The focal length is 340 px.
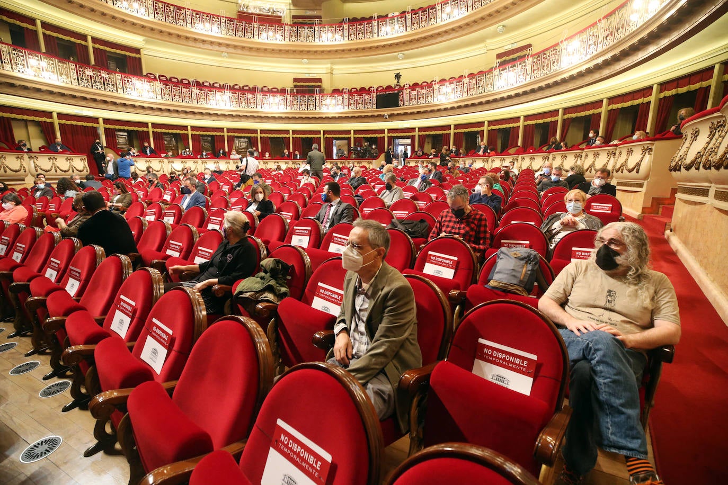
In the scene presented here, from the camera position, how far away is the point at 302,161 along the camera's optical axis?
18047 mm

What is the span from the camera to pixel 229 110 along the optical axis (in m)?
16.3

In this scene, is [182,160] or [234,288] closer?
[234,288]

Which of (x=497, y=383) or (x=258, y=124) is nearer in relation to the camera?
(x=497, y=383)

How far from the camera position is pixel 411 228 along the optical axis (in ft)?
11.5

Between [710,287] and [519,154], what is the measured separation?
32.3ft

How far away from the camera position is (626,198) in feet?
21.8

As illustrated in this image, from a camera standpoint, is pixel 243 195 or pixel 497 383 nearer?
pixel 497 383

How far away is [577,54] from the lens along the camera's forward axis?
9.95 metres

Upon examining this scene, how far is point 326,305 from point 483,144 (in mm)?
13288

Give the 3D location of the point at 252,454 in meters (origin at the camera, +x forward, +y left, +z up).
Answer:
(1.01, 0.33, -0.63)

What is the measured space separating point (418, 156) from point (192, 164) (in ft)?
33.3

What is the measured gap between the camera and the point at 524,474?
1.99ft

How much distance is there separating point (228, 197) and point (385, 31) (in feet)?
47.9

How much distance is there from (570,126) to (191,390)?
46.1 ft

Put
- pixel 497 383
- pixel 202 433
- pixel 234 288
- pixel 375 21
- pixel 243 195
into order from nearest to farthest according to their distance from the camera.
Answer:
pixel 202 433 → pixel 497 383 → pixel 234 288 → pixel 243 195 → pixel 375 21

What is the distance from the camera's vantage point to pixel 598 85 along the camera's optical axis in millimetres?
10227

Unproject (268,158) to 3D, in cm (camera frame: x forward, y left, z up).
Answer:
(1767, 498, 442)

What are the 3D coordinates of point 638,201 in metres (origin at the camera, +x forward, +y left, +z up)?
(6.14, -4.99, 0.74)

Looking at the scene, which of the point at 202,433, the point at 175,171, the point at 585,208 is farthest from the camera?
the point at 175,171

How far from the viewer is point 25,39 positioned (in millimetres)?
12148

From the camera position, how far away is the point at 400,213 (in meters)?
4.64

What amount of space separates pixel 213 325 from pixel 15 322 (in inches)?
116
